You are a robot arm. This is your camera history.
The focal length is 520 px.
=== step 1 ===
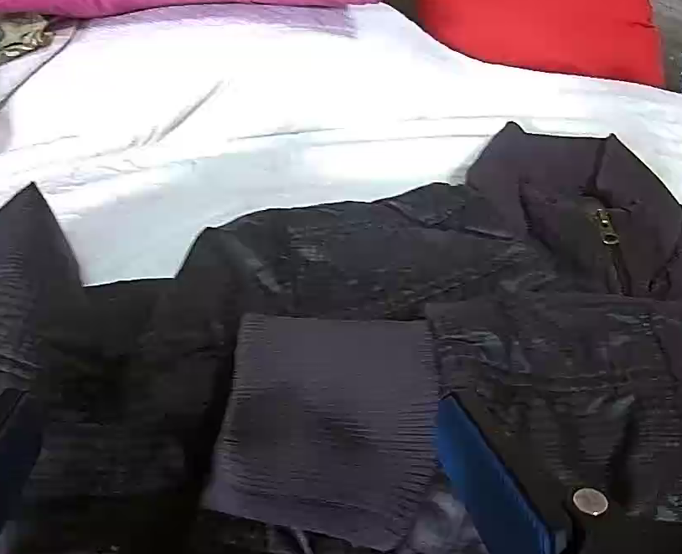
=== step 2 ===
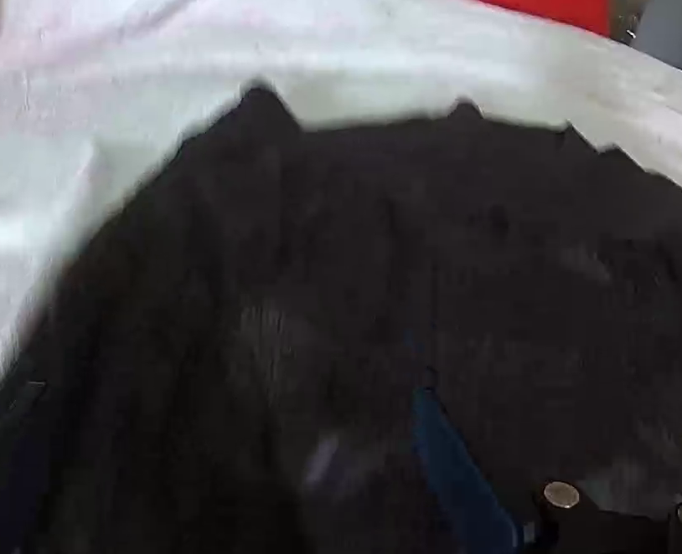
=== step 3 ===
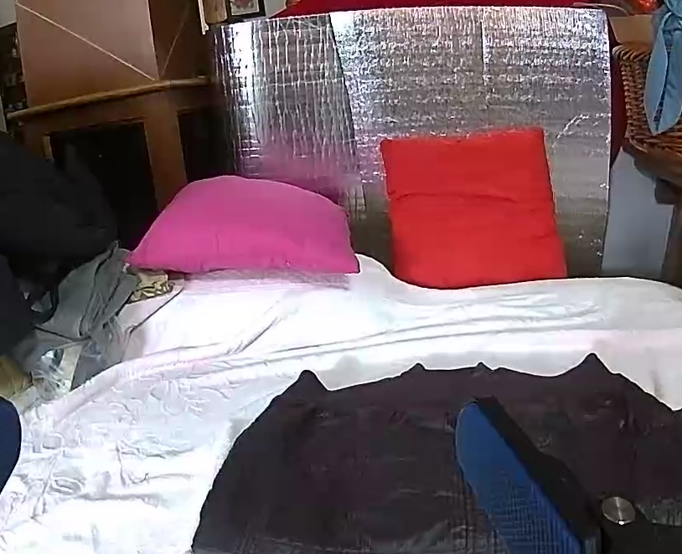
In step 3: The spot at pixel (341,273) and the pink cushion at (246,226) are 7.4in apart.
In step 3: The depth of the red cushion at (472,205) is 42.5in.
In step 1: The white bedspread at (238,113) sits 18.6in from the camera.
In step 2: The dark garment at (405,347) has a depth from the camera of 7.2in.
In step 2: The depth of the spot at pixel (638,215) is 10.1in.
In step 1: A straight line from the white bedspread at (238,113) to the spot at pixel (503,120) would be 10.7in long.
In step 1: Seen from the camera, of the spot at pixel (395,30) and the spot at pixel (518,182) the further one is the spot at pixel (395,30).
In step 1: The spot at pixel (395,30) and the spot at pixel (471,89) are 4.3in apart.
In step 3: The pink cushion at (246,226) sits 33.1in from the camera.
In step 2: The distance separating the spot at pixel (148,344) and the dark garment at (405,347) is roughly 3.6in.
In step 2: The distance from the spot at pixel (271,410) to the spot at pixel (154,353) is 1.7in.
